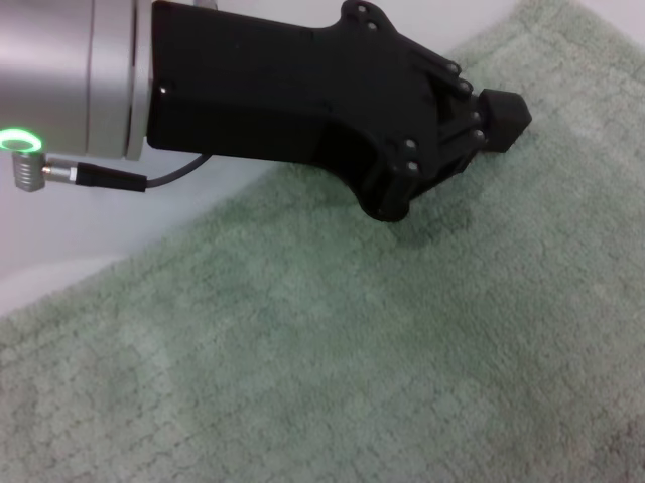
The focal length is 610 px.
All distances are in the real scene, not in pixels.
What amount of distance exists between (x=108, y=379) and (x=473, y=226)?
151 millimetres

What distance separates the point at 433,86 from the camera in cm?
23.4

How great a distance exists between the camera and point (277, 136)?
0.202 metres

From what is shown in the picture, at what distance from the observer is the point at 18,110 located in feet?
0.556

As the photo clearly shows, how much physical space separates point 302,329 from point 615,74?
18.0 centimetres

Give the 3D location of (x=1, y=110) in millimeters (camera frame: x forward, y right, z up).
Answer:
(168, -89, 36)

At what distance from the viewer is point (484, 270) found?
236 mm

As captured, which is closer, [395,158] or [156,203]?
[395,158]

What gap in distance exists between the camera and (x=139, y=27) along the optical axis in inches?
7.06

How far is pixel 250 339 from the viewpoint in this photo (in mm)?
229

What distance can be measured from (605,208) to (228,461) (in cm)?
17.2

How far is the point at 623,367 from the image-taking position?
0.215m

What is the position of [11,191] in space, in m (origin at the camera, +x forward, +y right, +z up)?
(0.270, -0.139, 0.023)

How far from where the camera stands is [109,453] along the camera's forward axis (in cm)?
21.3

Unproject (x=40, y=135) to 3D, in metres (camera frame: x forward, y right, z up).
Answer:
(0.178, -0.083, 0.031)

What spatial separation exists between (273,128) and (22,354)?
0.131 metres

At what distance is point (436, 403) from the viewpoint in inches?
8.42

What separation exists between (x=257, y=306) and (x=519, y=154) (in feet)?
0.416

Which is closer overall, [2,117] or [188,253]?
[2,117]

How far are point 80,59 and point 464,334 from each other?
0.155 metres
